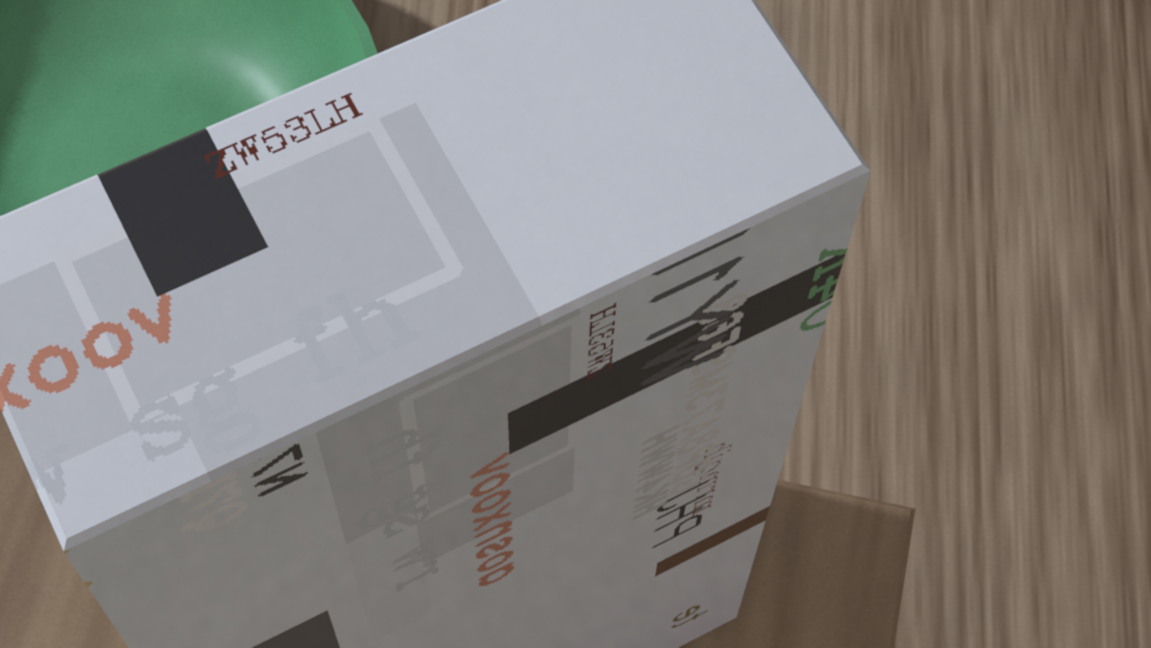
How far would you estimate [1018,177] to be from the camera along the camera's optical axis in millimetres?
517

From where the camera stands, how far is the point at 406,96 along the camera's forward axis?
22.4cm

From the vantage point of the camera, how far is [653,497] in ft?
0.937

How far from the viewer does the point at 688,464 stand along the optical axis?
28.1cm

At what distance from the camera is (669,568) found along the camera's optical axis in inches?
12.71

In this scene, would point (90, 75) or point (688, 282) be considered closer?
point (688, 282)

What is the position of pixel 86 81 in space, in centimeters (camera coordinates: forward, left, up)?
(52.1, 12.8, 6.3)

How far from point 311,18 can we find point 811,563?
211 mm

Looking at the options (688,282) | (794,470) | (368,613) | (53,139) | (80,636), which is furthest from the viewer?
(53,139)

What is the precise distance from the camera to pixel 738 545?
33.2cm

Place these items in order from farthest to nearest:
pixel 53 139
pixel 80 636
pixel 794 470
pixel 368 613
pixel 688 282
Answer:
pixel 53 139, pixel 794 470, pixel 80 636, pixel 368 613, pixel 688 282

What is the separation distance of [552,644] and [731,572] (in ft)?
0.123

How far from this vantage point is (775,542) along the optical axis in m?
0.384

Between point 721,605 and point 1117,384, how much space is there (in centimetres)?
17.3

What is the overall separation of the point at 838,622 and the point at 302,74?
0.218 m

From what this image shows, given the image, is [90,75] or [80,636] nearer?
[80,636]

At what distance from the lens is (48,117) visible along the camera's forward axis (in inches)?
20.31

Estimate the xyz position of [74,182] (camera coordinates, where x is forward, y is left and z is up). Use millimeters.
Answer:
(508, 128, 36)

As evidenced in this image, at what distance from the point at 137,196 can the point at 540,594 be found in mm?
106

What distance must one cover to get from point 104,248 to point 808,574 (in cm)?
19.9

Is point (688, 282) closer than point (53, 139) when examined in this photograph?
Yes

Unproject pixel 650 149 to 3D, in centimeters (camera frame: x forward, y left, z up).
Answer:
(22.2, -0.8, 2.0)

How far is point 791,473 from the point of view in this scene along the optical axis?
0.481 meters
